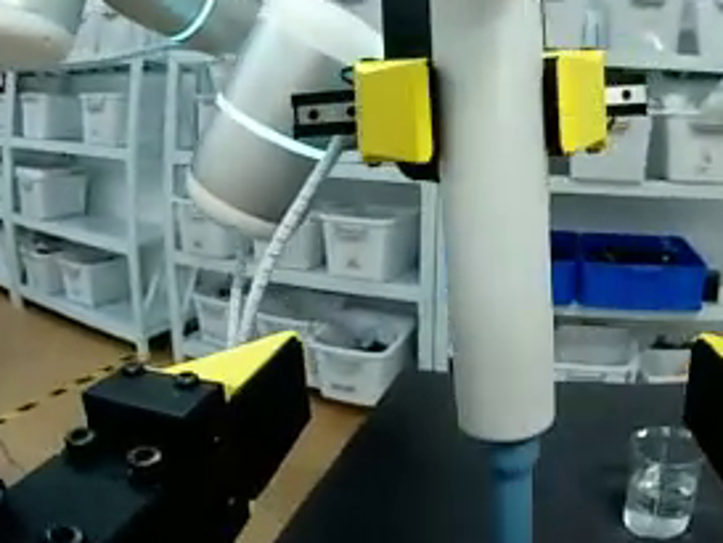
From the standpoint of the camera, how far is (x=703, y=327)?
6.535ft

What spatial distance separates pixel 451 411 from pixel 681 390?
0.991 ft

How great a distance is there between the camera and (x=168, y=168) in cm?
227.5

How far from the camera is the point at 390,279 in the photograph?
2.06 m

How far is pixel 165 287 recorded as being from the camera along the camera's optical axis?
8.919 feet

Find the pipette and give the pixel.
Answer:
(493, 239)

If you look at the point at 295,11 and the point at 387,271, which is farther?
the point at 387,271

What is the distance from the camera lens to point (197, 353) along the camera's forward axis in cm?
246.1

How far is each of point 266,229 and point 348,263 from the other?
168.9cm

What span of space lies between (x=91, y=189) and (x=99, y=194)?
0.08m

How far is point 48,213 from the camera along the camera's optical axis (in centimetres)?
278.0

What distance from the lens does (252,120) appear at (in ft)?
1.16

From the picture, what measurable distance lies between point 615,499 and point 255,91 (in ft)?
1.49

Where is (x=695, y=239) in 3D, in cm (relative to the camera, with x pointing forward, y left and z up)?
(204.3, -138.0, 8.6)

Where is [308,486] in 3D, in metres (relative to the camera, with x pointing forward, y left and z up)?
(1.702, 0.197, -0.688)

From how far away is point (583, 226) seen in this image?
2.23 m

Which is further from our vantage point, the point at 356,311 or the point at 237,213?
the point at 356,311

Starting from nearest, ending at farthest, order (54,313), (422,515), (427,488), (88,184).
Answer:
(422,515), (427,488), (54,313), (88,184)
